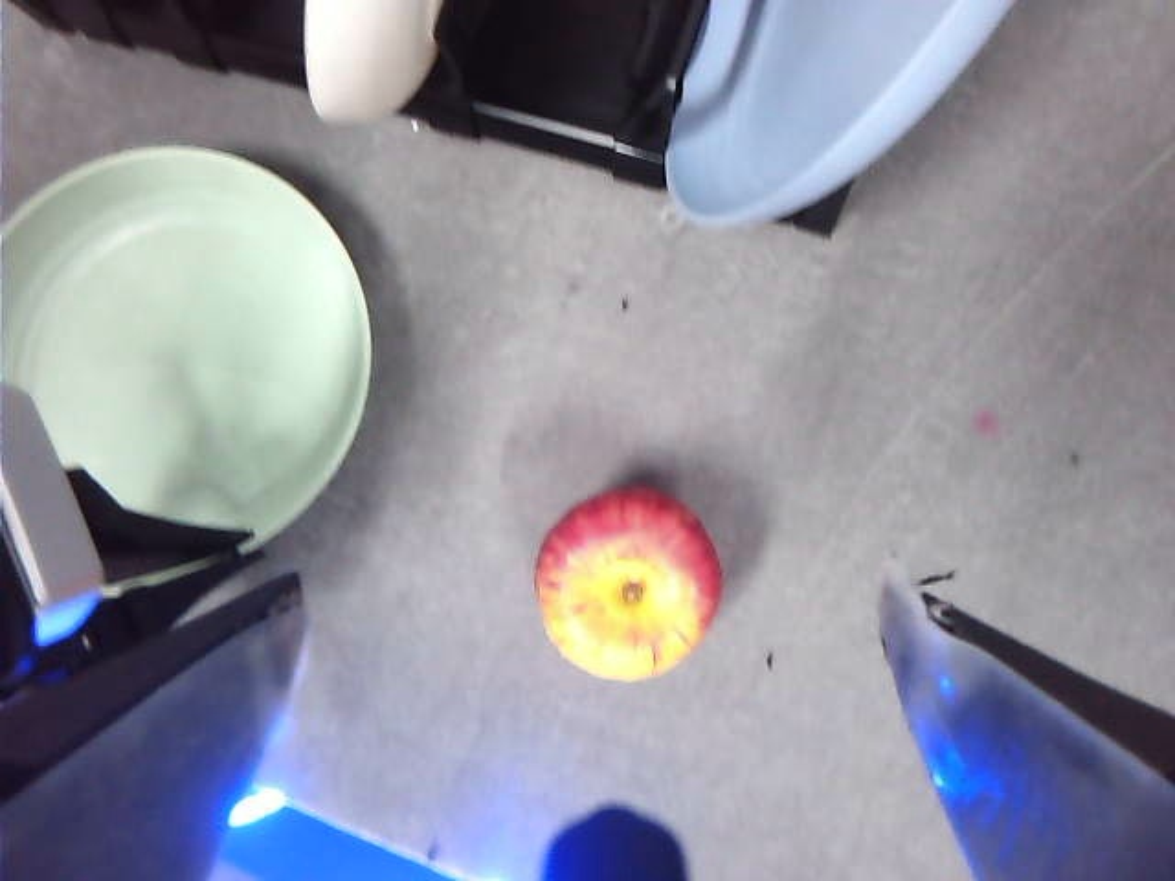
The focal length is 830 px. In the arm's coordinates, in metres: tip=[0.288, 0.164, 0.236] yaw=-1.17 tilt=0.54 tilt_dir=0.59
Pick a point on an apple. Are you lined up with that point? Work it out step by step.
Apple: pixel (630, 569)
Where the gripper would land: (646, 584)
Gap right in the picture ≈ -0.006 m
Gap up in the picture ≈ 0.005 m
Picture right, in the arm's axes = (cos(yaw), sin(yaw)) = (cos(-1.17), sin(-1.17)) = (0.390, -0.921)
Picture up, in the arm's axes = (-sin(yaw), cos(yaw)) = (0.921, 0.390)
Move = gap right × picture right + gap up × picture up = -0.006 × (0.390, -0.921) + 0.005 × (0.921, 0.390) = (0.002, 0.007) m
Goal = tip + move = (0.288, 0.164) + (0.002, 0.007) = (0.290, 0.171) m
Distance to move = √(0.002² + 0.007²) = 0.007 m
Lined up (within 0.02 m)? 0.007 < 0.02, so yes
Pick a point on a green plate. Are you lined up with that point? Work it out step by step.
Green plate: pixel (190, 334)
Where the gripper would land: (646, 584)
Gap right in the picture ≈ -0.215 m
Gap up in the picture ≈ 0.110 m
Picture right, in the arm's axes = (cos(yaw), sin(yaw)) = (cos(-1.17), sin(-1.17)) = (0.390, -0.921)
Picture up, in the arm's axes = (-sin(yaw), cos(yaw)) = (0.921, 0.390)
Move = gap right × picture right + gap up × picture up = -0.215 × (0.390, -0.921) + 0.110 × (0.921, 0.390) = (0.017, 0.241) m
Goal = tip + move = (0.288, 0.164) + (0.017, 0.241) = (0.305, 0.405) m
Distance to move = √(0.017² + 0.241²) = 0.242 m
Lined up (within 0.02 m)? 0.242 ≥ 0.02, so no
